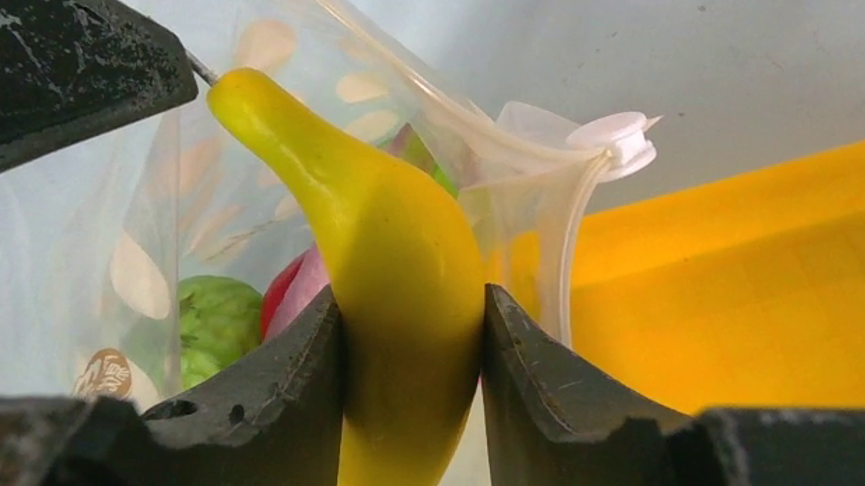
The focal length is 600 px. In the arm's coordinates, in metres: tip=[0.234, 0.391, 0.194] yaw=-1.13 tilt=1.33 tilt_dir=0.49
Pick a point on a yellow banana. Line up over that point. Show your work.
Yellow banana: pixel (394, 238)
Where the gripper would land: (415, 300)
Gap right in the picture ≈ 0.005 m, ignoring height (the point only appears left of the landing spot because of the viewpoint)
Gap up in the picture ≈ 0.000 m
Picture right, in the arm's axes = (cos(yaw), sin(yaw)) = (cos(-1.13), sin(-1.13)) = (0.427, -0.904)
Picture up, in the arm's axes = (-sin(yaw), cos(yaw)) = (0.904, 0.427)
Move = gap right * picture right + gap up * picture up = 0.005 * (0.427, -0.904) + 0.000 * (0.904, 0.427) = (0.002, -0.005) m
Goal = tip + move = (0.234, 0.391) + (0.002, -0.005) = (0.236, 0.386) m
Length of the move = sqrt(0.002^2 + (-0.005)^2) = 0.005 m
Lined up before moving (within 0.02 m)? 0.005 < 0.02, so yes
